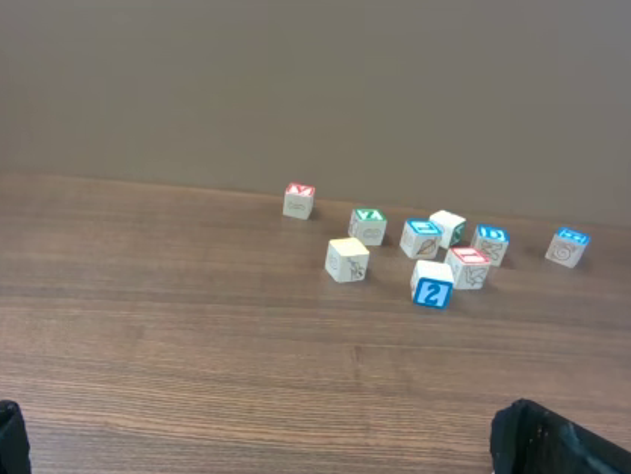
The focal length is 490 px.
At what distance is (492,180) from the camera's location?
642mm

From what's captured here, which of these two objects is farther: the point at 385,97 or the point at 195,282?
the point at 385,97

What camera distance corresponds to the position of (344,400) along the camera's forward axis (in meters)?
0.331

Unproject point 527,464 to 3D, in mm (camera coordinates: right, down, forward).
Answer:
(39, 42, 92)

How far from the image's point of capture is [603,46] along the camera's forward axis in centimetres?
57.3

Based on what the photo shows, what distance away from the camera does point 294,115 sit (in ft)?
1.917

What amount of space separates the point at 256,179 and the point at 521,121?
0.323 meters

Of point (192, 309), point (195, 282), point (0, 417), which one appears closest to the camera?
point (0, 417)

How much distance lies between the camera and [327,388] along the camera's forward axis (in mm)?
338

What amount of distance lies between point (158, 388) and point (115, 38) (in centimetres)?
40.3

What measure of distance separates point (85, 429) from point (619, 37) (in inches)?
25.28

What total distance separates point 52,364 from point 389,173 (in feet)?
1.461

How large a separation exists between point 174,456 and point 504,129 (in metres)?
0.523

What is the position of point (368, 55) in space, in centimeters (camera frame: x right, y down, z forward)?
(5.7, -20.1, 55.8)

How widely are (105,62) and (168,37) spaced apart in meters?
0.079

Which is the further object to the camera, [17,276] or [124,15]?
[124,15]

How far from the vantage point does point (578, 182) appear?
0.652 metres

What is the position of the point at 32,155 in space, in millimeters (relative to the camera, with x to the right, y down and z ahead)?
(-349, -101, 578)

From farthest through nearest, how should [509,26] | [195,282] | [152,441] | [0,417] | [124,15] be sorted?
1. [509,26]
2. [124,15]
3. [195,282]
4. [152,441]
5. [0,417]

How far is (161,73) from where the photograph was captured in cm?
54.9

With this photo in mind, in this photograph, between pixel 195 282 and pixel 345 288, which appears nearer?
pixel 195 282

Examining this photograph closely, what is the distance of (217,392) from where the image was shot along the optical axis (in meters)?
0.317

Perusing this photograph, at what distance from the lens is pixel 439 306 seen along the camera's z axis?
0.450 meters
